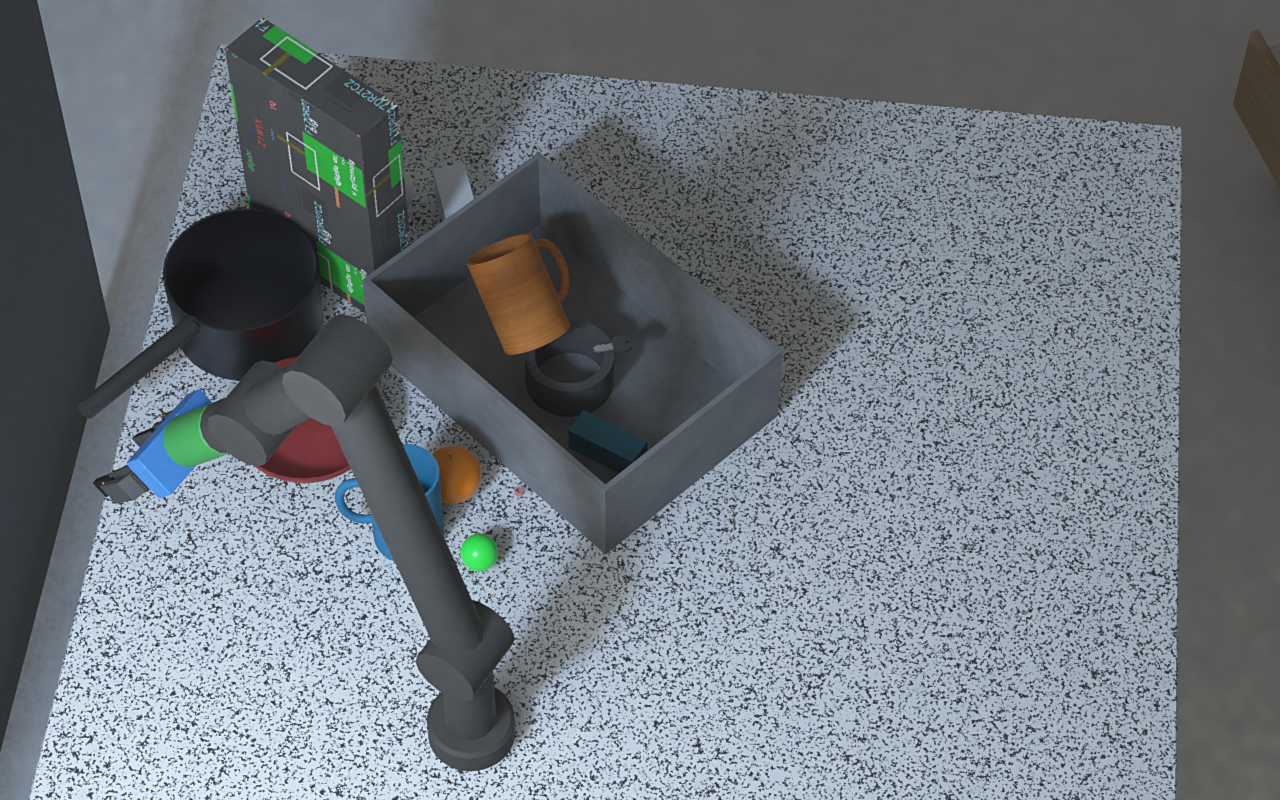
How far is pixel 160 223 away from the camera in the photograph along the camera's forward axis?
4.315m

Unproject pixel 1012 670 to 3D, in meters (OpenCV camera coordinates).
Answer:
(0.385, 0.279, 3.193)

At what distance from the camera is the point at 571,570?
128.36 inches

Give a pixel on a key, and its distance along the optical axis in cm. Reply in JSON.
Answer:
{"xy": [616, 345], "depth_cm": 336.4}

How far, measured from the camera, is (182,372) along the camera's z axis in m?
3.407

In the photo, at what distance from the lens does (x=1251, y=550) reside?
4.011 meters

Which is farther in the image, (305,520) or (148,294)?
(148,294)

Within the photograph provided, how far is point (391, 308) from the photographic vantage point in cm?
331.7

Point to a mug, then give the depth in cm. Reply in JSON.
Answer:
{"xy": [521, 292], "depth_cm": 329.3}

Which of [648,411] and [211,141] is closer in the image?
[648,411]

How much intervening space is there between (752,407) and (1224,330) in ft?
3.719

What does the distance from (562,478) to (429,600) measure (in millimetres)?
357

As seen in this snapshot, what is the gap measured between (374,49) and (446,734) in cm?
164.8

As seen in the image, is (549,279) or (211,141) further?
(211,141)

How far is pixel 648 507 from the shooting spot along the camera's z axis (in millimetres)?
3277

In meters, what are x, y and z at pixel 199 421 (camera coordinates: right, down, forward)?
(-0.421, 0.021, 2.958)

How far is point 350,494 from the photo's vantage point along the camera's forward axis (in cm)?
331.5

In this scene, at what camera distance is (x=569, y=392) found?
131.28 inches

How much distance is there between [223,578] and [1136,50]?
6.075 ft
